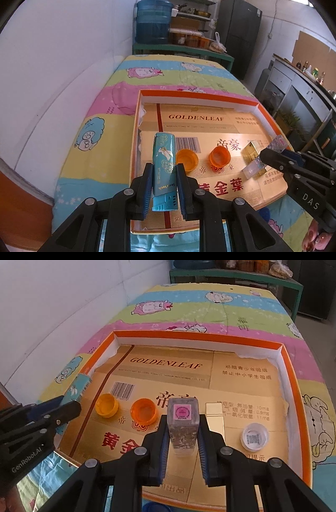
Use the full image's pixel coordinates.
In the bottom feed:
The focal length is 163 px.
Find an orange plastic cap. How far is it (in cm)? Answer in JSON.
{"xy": [144, 410], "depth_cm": 18.3}
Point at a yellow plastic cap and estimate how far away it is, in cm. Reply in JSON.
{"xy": [107, 404], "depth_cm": 18.8}
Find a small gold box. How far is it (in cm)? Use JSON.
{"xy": [214, 414], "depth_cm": 16.2}
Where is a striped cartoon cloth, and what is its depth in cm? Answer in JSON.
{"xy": [212, 308], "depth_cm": 39.1}
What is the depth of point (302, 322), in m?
1.381
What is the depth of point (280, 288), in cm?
168.4
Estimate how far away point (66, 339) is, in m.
0.276
